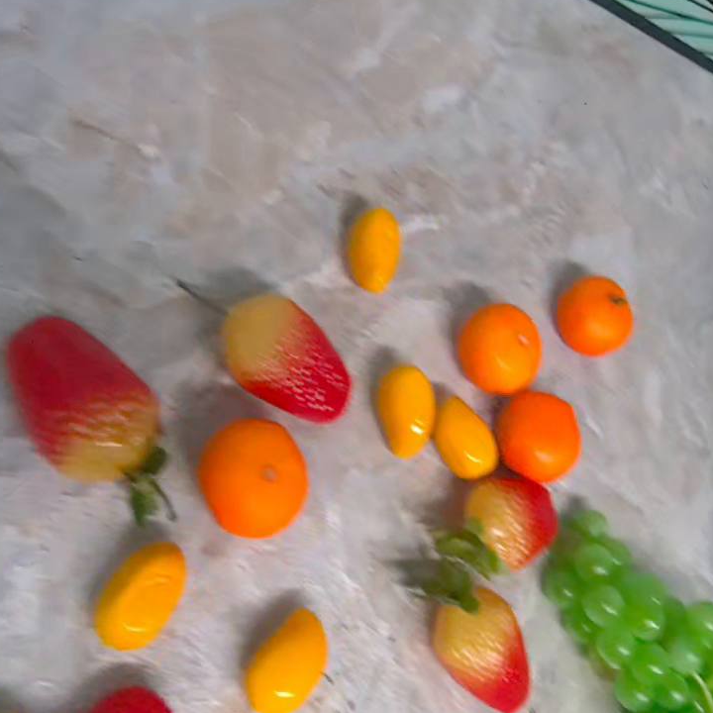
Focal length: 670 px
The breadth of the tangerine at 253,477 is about 38 mm.
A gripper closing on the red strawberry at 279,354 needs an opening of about 37 mm.
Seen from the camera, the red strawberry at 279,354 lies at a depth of 262 mm.
